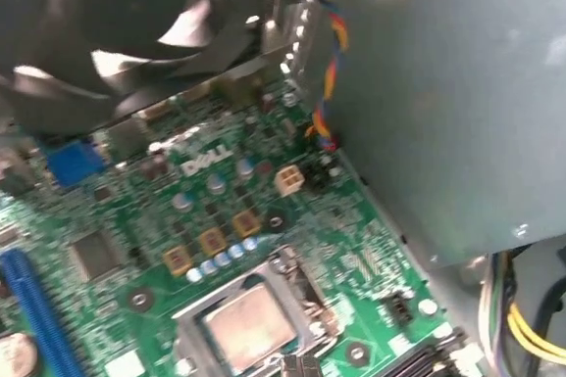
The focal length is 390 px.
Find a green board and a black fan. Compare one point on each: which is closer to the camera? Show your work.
Green board: pixel (356, 261), depth ≈ 19.8 cm
Black fan: pixel (40, 38), depth ≈ 11.1 cm
Depths: 11.1 < 19.8
Closer to the camera: black fan
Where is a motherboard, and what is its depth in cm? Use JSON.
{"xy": [147, 261], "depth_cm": 18.3}
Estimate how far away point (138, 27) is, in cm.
11.5
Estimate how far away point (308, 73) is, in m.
0.214
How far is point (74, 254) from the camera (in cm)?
18.1
